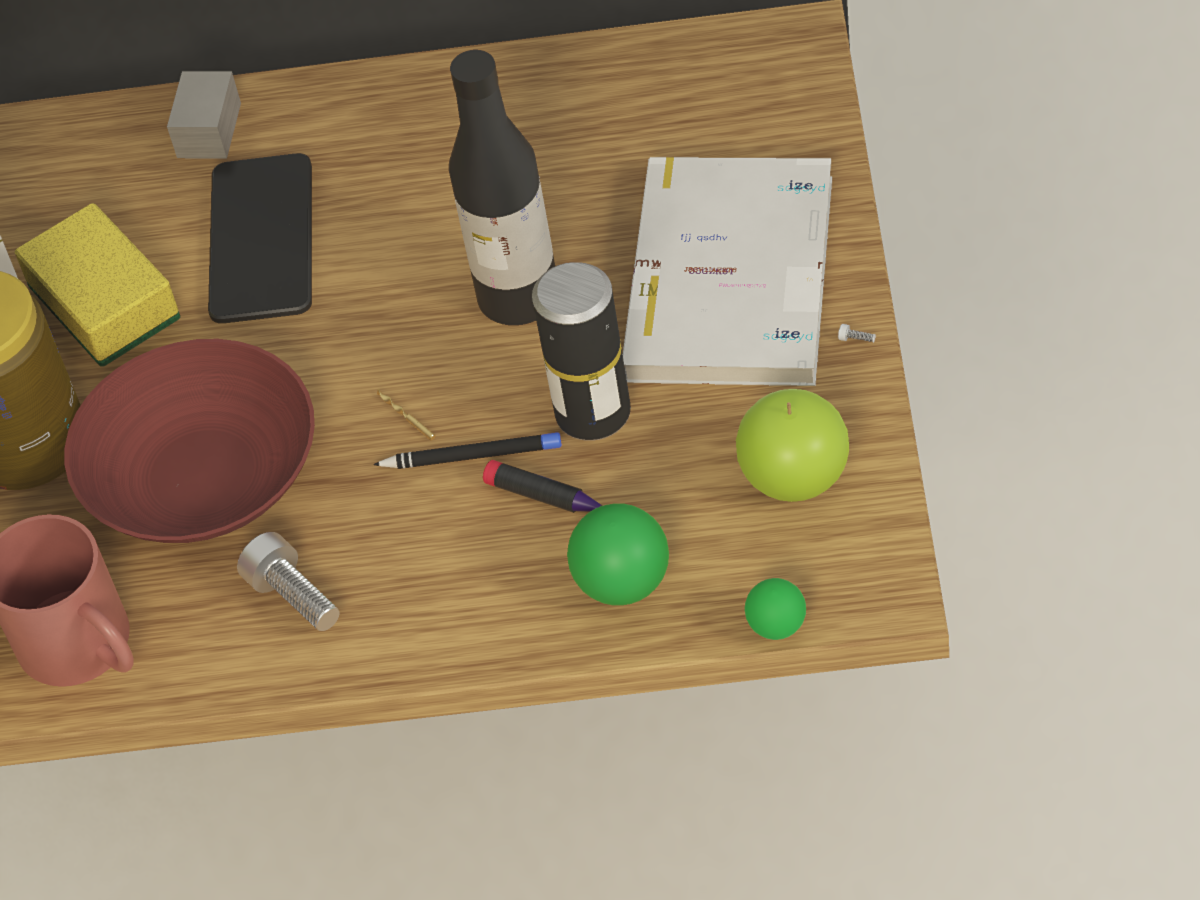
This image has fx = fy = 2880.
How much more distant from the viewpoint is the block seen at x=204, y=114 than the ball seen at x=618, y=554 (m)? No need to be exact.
about 0.3 m
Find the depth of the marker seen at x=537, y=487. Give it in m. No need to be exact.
about 1.9 m
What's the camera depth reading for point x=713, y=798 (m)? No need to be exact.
about 2.7 m
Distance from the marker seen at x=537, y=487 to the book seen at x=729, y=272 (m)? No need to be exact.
about 0.2 m
